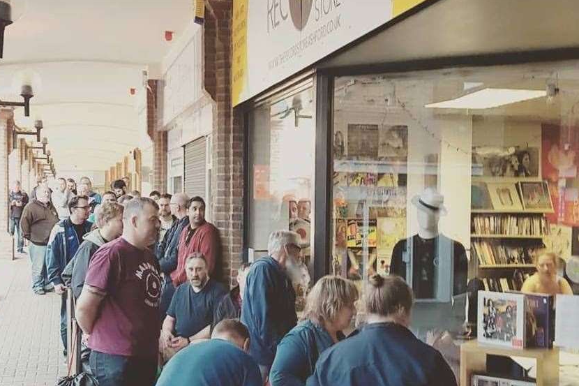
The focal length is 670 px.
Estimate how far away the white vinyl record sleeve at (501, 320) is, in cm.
399.2
